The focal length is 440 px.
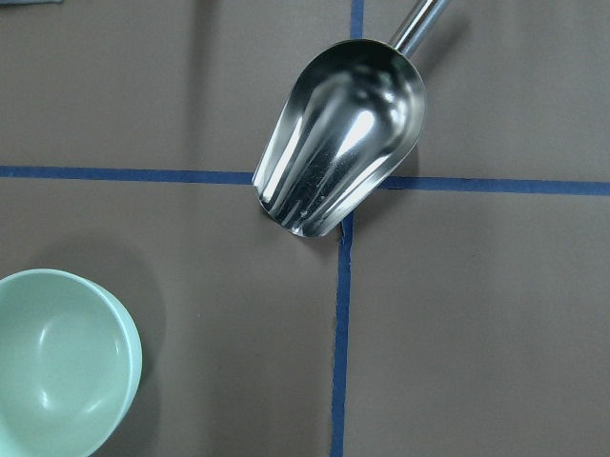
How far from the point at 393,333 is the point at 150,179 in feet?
0.76

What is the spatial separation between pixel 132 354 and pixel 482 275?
0.26 meters

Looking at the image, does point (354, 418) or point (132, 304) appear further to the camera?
point (132, 304)

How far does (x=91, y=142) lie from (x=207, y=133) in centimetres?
10.1

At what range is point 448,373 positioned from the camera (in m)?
0.32

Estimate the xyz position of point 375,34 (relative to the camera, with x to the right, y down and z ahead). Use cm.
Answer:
(5.5, -15.5, 35.5)

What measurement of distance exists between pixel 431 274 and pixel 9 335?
0.33m

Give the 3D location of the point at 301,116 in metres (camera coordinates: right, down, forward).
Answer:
(-0.003, -0.082, 0.325)

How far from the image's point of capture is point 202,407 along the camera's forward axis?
0.34m

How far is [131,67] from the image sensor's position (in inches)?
14.81

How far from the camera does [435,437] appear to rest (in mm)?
320

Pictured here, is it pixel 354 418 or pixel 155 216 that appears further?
pixel 155 216

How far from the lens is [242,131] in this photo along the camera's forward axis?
359mm

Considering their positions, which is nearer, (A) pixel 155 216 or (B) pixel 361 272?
(B) pixel 361 272

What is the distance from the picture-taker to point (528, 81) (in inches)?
13.27

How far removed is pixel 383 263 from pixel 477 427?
13.4 cm

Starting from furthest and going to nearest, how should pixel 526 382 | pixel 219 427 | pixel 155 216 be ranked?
pixel 155 216 > pixel 219 427 > pixel 526 382

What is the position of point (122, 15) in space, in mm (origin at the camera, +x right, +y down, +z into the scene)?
(-160, -184, 382)

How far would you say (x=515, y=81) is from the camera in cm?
33.8

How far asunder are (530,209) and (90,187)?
351 mm

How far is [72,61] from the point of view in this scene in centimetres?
38.3

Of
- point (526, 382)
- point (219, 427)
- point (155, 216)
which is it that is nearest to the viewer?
point (526, 382)

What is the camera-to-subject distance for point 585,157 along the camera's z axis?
1.073 feet
